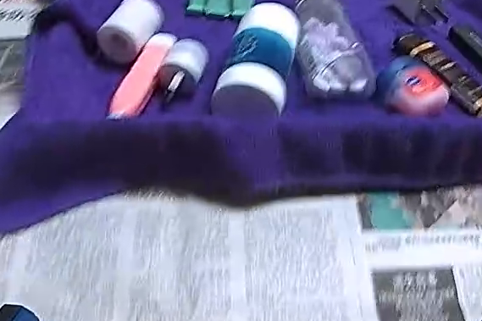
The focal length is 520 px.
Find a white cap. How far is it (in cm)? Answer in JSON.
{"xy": [130, 15], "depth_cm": 28.9}
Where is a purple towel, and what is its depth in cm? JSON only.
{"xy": [292, 157], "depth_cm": 23.9}
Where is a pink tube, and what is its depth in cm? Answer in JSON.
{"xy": [143, 74], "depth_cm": 27.5}
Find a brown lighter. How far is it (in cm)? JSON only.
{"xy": [446, 74], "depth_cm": 30.9}
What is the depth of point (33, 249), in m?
0.219
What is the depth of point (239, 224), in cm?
24.0
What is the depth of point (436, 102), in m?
0.283
